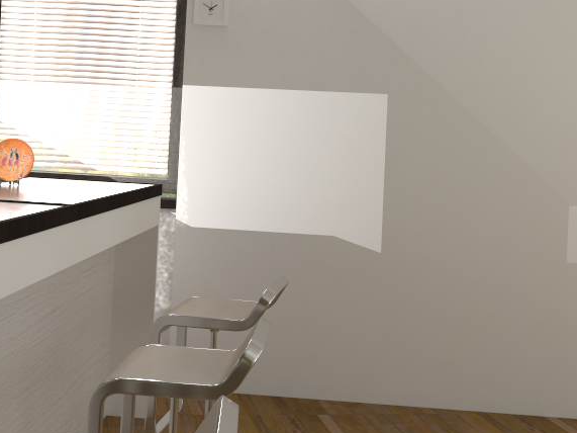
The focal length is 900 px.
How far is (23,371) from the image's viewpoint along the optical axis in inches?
122

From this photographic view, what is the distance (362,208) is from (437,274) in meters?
0.53

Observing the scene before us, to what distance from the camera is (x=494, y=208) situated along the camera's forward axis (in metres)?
4.74

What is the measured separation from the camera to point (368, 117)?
4.74 m

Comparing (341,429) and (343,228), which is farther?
(343,228)

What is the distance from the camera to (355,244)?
479 cm

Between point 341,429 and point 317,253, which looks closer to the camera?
point 341,429

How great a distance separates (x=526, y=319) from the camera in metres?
4.79

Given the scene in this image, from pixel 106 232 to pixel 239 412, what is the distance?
1634 mm

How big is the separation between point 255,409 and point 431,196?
143cm

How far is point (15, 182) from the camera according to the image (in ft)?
11.9

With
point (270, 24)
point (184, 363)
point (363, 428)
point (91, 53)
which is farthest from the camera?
point (91, 53)

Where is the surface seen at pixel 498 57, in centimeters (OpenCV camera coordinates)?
(110, -83, 468)

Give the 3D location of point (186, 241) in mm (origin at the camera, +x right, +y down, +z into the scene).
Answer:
(-551, 132, 4838)

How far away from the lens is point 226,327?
3147mm

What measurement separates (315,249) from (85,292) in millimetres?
1417

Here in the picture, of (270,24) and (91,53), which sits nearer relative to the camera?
(270,24)

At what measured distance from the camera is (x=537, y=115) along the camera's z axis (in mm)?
4693

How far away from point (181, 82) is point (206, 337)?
4.69 feet

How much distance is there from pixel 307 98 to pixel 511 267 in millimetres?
1396

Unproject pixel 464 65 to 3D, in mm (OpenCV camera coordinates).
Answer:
(923, -794, 4693)

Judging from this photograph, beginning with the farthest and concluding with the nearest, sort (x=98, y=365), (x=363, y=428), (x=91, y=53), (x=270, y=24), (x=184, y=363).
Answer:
(x=91, y=53)
(x=270, y=24)
(x=363, y=428)
(x=98, y=365)
(x=184, y=363)

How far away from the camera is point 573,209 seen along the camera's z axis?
15.5 ft
